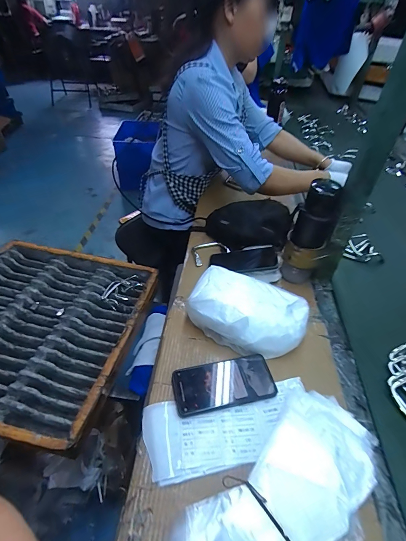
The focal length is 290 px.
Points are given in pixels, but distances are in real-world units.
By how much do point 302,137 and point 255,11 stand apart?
29.97 inches

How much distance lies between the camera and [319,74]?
2110 millimetres

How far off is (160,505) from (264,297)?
347 millimetres

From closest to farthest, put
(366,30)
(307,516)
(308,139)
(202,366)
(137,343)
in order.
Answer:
(307,516)
(202,366)
(137,343)
(308,139)
(366,30)

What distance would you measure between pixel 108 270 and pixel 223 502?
76.2 centimetres

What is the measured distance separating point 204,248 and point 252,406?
1.364 feet

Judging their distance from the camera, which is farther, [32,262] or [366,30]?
[366,30]

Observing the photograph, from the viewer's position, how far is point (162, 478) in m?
0.393

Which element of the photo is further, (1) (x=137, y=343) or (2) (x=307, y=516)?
(1) (x=137, y=343)

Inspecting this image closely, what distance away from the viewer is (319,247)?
0.622 meters

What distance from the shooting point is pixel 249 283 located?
561mm

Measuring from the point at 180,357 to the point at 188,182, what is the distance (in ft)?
1.980

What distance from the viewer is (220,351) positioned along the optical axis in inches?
21.45

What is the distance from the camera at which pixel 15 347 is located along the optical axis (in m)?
0.768

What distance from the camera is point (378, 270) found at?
810 millimetres

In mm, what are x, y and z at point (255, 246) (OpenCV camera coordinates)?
(135, -63, 750)

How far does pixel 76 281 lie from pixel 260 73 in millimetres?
1719

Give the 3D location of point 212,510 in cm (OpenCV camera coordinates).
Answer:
(1.1, 29.2, 35.7)

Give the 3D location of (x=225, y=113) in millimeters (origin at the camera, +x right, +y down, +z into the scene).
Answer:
(59, -418, 777)

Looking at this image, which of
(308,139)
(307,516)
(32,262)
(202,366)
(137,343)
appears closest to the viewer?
(307,516)

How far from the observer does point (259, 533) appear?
340mm

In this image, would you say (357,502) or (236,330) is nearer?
(357,502)

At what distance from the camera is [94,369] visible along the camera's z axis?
741 mm
